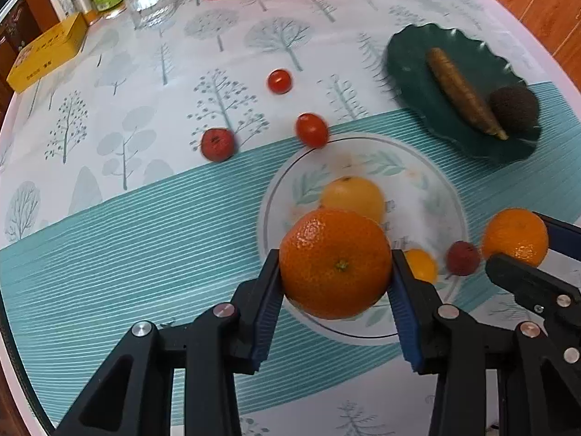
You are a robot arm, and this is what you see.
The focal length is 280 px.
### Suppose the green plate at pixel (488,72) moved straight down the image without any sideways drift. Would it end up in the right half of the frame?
yes

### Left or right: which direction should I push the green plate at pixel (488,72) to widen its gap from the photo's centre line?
right

